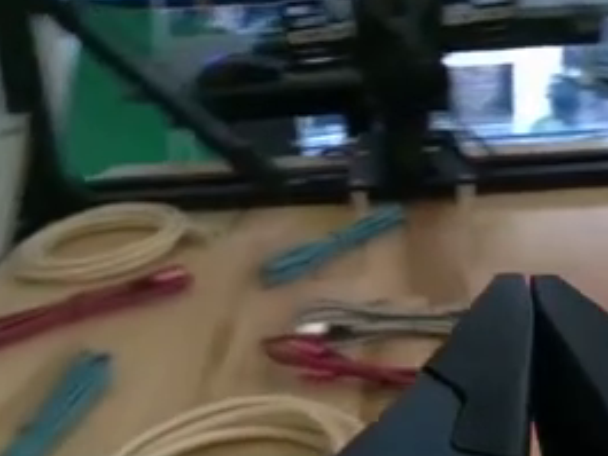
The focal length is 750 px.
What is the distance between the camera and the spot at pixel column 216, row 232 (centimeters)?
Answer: 72.0 cm
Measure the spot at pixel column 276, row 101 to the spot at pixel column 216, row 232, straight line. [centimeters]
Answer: 42.8 cm
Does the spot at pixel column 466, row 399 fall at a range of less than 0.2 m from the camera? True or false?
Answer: true
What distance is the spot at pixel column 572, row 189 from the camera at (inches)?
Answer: 28.8 in
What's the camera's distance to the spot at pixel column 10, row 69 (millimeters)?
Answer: 754 mm
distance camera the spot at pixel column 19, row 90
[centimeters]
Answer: 76.0 cm
